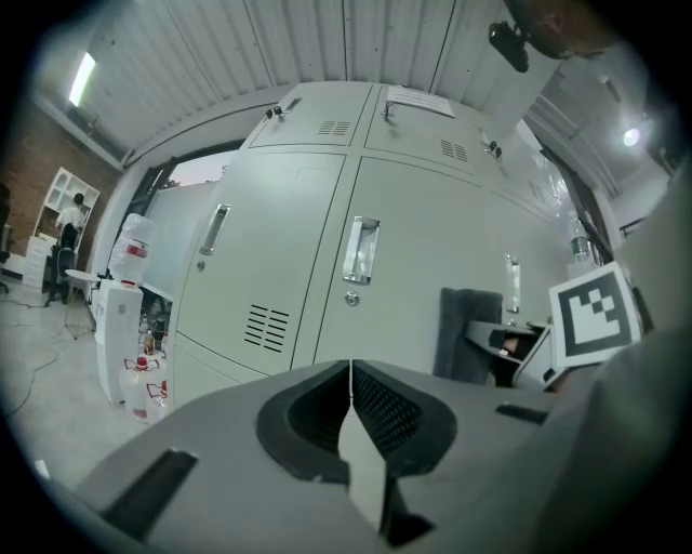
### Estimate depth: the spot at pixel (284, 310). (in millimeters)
Maybe 229 mm.

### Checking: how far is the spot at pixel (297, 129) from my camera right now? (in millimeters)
Roughly 313 mm.

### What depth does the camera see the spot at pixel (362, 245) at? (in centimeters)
Estimated at 24.5 cm.

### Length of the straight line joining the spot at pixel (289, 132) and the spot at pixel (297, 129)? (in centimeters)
Just about 2.3 cm.

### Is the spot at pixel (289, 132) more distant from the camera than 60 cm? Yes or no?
No

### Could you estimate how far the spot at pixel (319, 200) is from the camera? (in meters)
I'd estimate 0.264 m.

